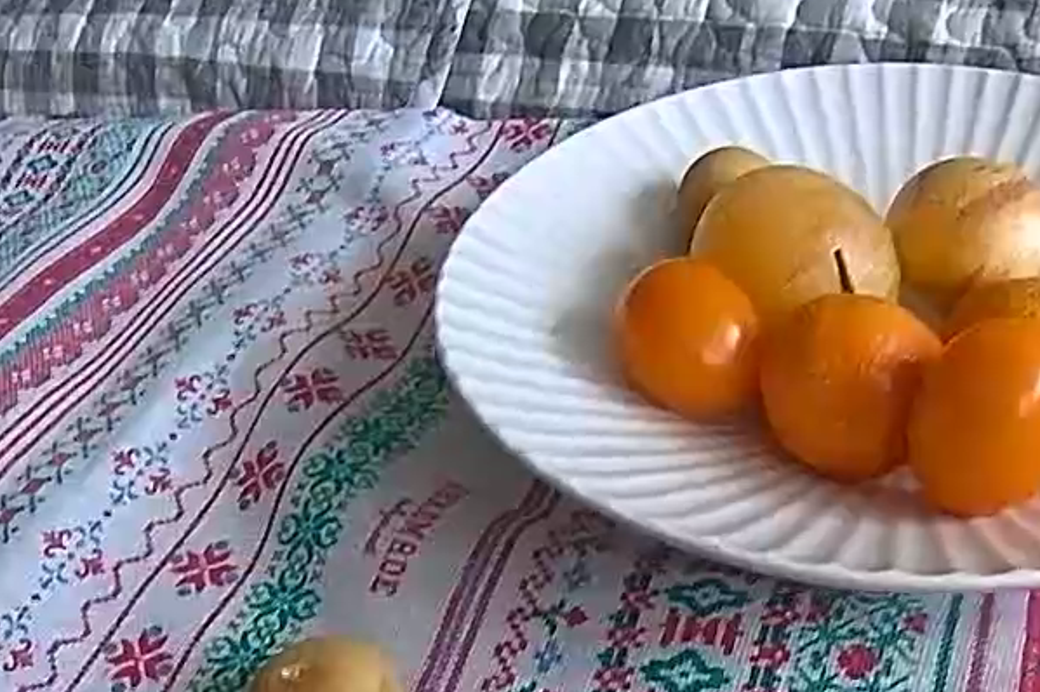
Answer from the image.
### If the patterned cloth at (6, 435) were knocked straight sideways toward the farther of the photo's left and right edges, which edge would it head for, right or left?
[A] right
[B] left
[A]

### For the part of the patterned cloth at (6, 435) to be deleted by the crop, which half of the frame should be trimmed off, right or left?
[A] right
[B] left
[B]

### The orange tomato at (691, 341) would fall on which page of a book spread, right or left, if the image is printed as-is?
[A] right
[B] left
[A]

